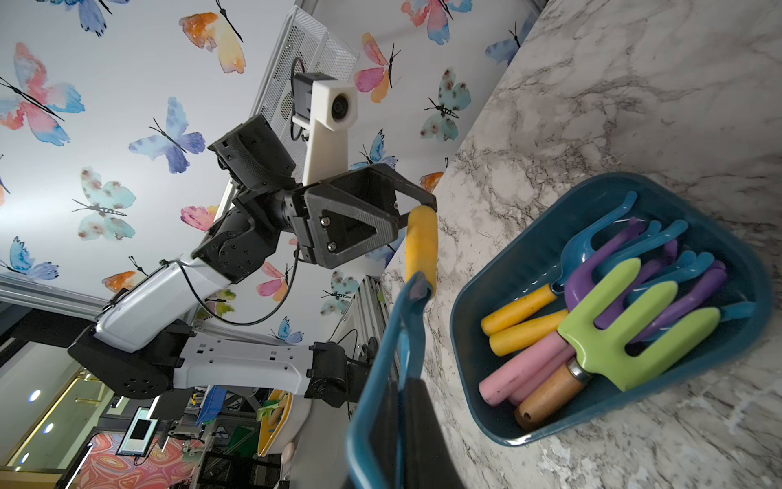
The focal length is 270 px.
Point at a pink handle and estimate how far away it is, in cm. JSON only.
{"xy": [509, 377], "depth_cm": 27.9}
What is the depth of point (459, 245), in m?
0.49
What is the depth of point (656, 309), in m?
0.21
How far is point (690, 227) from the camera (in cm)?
20.3
